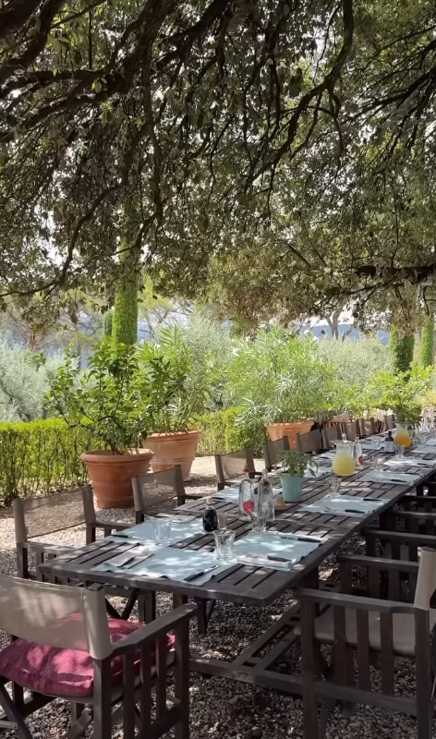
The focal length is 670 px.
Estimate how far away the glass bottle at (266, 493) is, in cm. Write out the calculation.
Edges: (264, 470), (268, 522)
Actual size ≈ 23.6 cm
Size in the image = √((268 - 264)² + (522 - 470)²) = 52 px
Distance = focal length × actual size / size in the image = 670 × 23.6 / 52 = 304.1 cm
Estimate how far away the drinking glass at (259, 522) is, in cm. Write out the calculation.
Edges: (258, 509), (259, 532)
Actual size ≈ 10.2 cm
Size in the image = √((259 - 258)² + (532 - 509)²) = 23 px
Distance = focal length × actual size / size in the image = 670 × 10.2 / 23 = 297.1 cm
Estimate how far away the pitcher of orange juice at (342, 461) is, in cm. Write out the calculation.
Edges: (343, 441), (343, 477)
Actual size ≈ 24.0 cm
Size in the image = 477 - 441 = 36 px
Distance = focal length × actual size / size in the image = 670 × 24.0 / 36 = 446.7 cm
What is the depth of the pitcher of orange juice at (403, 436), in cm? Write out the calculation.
Edges: (403, 424), (403, 448)
Actual size ≈ 20.7 cm
Size in the image = 448 - 424 = 24 px
Distance = focal length × actual size / size in the image = 670 × 20.7 / 24 = 577.9 cm
